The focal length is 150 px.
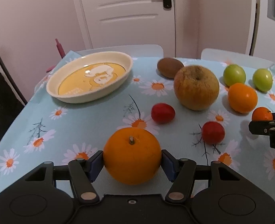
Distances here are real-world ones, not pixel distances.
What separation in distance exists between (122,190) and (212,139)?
0.13 metres

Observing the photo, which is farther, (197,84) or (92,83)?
(92,83)

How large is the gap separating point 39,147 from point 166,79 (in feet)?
0.91

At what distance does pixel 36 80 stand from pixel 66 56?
564 millimetres

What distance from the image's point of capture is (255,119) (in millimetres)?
158

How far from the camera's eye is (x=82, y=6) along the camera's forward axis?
981 mm

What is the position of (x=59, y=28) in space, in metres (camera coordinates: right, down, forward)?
(-0.570, -0.631, 0.872)

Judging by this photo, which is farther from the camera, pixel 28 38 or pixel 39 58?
pixel 39 58

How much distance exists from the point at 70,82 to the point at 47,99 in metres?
0.07

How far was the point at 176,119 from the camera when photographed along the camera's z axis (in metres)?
0.22

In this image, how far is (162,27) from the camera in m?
1.06

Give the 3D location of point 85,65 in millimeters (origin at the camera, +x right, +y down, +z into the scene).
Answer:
(-143, -128, 378)

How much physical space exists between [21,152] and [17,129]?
57mm

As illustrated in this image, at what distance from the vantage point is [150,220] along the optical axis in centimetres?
4.5

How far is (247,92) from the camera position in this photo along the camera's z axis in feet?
0.63

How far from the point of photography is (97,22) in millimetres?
1090

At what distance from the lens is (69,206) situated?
4.8 cm

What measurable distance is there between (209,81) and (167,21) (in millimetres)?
1073

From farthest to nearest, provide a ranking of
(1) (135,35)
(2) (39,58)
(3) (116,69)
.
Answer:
(1) (135,35)
(2) (39,58)
(3) (116,69)

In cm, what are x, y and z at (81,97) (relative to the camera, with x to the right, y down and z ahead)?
(-9.6, -2.5, 24.1)

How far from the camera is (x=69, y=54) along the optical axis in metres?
0.38

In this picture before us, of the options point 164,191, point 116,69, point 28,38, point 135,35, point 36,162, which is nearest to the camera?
point 164,191

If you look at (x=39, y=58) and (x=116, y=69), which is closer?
(x=116, y=69)
